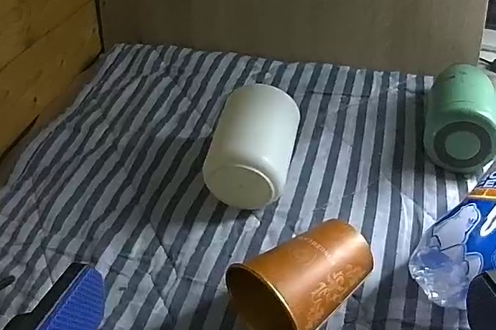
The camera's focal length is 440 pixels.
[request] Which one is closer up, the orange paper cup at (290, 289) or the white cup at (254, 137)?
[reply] orange paper cup
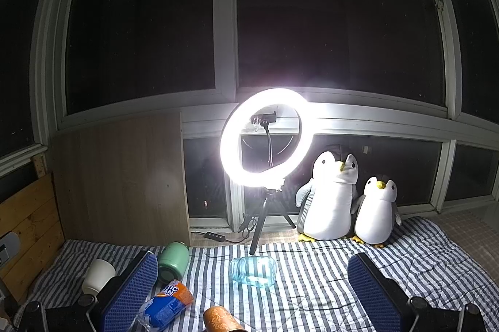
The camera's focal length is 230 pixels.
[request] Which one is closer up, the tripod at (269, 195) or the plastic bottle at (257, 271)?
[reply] plastic bottle
